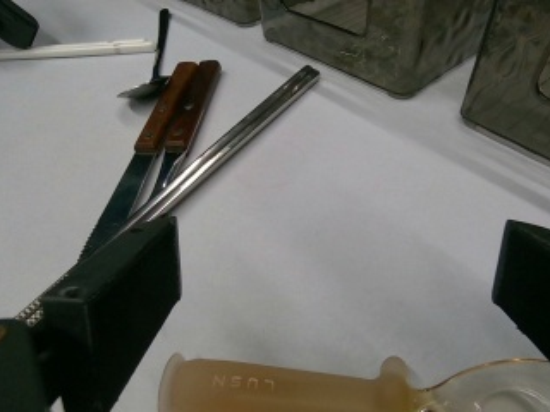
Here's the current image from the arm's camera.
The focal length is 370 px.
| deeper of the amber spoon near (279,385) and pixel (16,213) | pixel (16,213) |
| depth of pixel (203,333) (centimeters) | 15 |
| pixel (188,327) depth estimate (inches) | 6 |
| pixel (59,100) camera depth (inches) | 11 |
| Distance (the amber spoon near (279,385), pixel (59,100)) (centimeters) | 27 |
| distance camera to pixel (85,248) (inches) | 7 |
